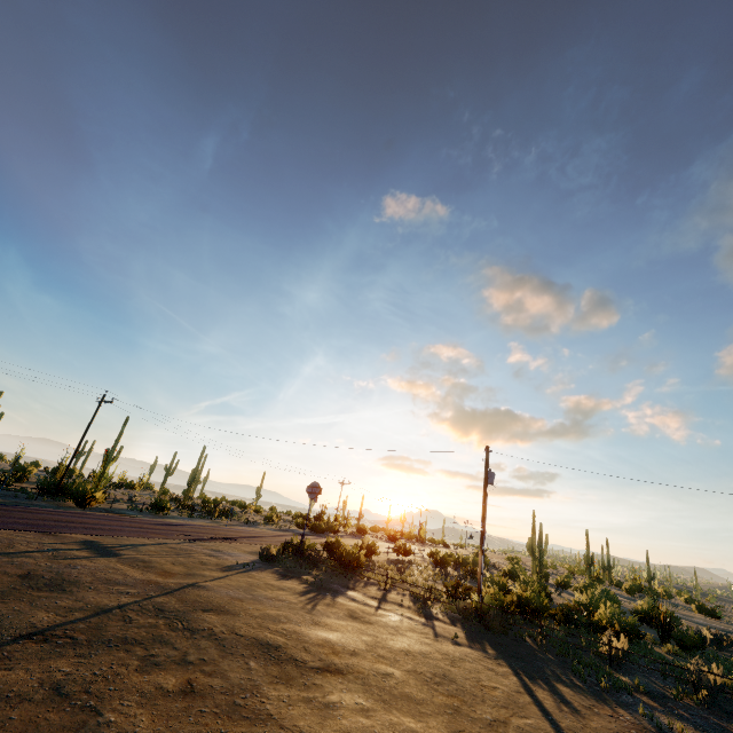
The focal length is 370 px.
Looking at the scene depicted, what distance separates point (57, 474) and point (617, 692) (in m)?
61.8

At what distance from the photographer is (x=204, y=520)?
116ft

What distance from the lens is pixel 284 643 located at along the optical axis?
30.5ft

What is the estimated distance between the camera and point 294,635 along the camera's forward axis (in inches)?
392

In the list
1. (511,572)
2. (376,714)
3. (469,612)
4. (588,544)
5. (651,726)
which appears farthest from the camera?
(588,544)

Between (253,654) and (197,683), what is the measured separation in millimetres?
1800

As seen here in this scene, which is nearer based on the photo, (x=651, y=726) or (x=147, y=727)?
(x=147, y=727)

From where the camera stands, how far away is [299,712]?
21.3 ft

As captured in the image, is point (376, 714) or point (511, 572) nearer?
point (376, 714)

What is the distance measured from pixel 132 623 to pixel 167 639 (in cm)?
118

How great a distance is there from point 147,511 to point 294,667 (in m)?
30.8

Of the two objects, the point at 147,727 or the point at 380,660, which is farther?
the point at 380,660

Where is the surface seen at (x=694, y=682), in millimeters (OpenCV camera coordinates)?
(11569, 11125, 12922)

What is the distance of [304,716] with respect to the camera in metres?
6.43

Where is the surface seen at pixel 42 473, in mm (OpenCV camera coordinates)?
(-49520, 16390, 56094)

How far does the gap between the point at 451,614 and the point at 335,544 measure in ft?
40.4

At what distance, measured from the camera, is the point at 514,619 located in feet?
62.5

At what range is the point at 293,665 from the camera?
826cm

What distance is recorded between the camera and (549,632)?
16.8m

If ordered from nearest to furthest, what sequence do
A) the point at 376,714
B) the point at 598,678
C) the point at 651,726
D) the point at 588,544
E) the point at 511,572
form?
the point at 376,714
the point at 651,726
the point at 598,678
the point at 511,572
the point at 588,544

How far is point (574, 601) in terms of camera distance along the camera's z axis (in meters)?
24.0

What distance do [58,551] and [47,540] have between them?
208cm

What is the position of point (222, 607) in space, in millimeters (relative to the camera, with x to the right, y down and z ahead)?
(-4262, 7149, 10867)
